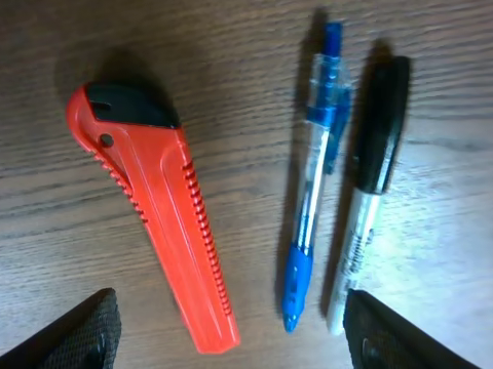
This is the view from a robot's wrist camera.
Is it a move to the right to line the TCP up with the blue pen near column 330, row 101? Yes.
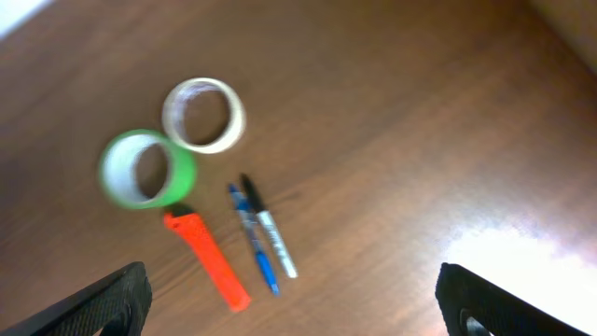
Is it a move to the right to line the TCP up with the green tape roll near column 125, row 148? No.
